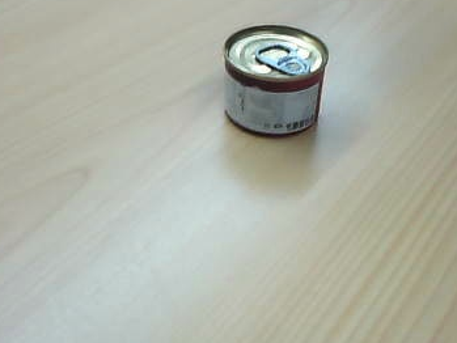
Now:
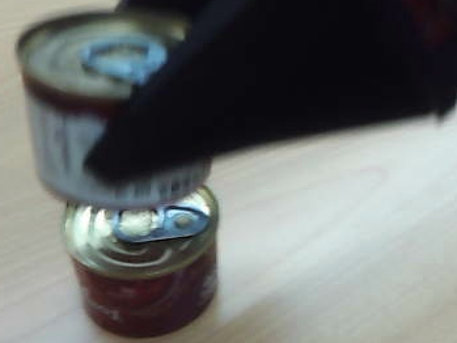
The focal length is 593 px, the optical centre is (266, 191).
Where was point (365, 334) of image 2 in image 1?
[64, 338]
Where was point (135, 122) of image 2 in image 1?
moved
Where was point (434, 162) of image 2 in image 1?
[143, 150]
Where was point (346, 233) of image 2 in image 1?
[48, 240]
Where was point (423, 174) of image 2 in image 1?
[132, 164]
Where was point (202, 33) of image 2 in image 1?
moved
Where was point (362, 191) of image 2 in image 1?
[67, 194]
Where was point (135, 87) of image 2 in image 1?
moved
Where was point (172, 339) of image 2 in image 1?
out of view
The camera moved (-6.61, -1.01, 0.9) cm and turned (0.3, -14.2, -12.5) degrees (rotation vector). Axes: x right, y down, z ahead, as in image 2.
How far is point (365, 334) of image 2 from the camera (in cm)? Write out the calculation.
Same point in image 1: (64, 338)
Lens distortion: small
Corrected for the turn = (64, 338) rotated by (-0.3, 14.2, 12.5) degrees = (192, 304)
Disparity in x = 192 − 365 = -173 px
Pixels from centre = 192 − 266 = -74 px
Depth = (focal length × move right − pixels from centre × move ahead) / disparity = (593 × (-6.61) − (-74) × 0.9) / (-173) = (-3919.73 − (-66.6)) / (-173) = -3853.13 / (-173) = 22.3 cm
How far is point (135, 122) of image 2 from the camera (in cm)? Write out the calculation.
Same point in image 1: it moved, so can't triangulate
Depth ≈ 14.2 cm
